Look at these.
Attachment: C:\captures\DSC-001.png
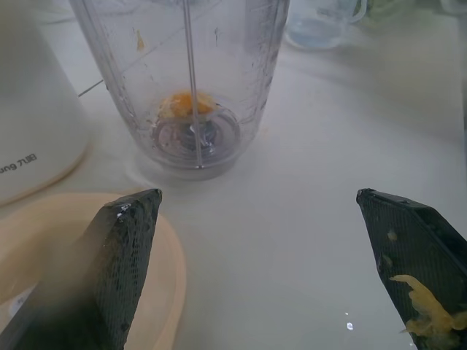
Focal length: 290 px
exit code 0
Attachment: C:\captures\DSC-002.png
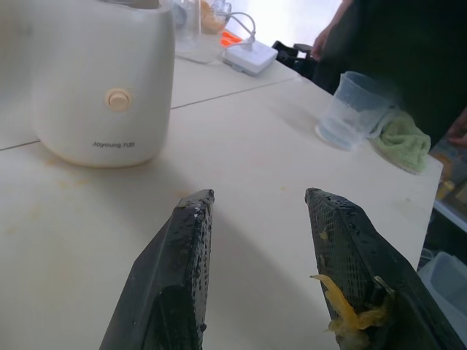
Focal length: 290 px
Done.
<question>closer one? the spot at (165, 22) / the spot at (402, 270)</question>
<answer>the spot at (402, 270)</answer>
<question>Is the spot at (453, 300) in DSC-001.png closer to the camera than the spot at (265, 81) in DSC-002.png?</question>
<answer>yes</answer>
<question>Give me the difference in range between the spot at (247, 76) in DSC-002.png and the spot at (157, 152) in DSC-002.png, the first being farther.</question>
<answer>28.1cm</answer>
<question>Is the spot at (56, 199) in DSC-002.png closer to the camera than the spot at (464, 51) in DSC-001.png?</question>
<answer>yes</answer>
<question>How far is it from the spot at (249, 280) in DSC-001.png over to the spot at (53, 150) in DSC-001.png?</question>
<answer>17.4cm</answer>
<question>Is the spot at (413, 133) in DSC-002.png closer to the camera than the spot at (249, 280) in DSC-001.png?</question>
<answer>no</answer>
